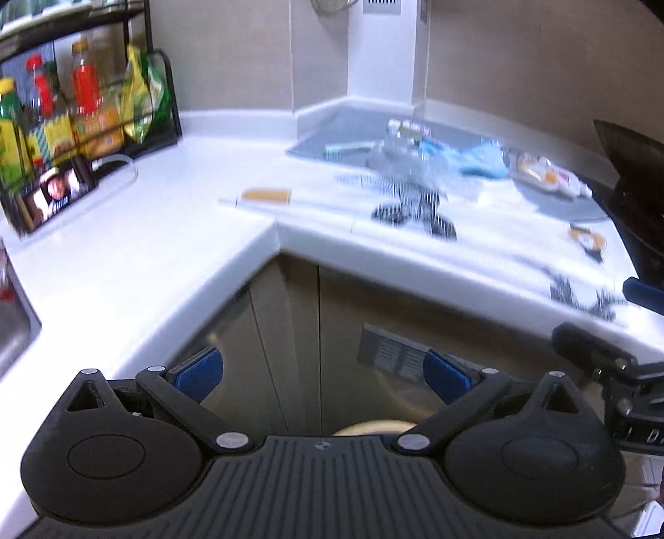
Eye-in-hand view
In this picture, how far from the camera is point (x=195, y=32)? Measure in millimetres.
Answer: Close to 430 mm.
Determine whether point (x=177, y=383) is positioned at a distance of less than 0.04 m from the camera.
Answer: No
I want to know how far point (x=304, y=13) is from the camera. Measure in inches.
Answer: Approximately 15.1 in.
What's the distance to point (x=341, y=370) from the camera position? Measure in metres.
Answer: That's 0.486 m.
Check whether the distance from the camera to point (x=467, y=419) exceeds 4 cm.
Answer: Yes
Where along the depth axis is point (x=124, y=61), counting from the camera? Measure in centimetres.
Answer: Approximately 50.1 cm.
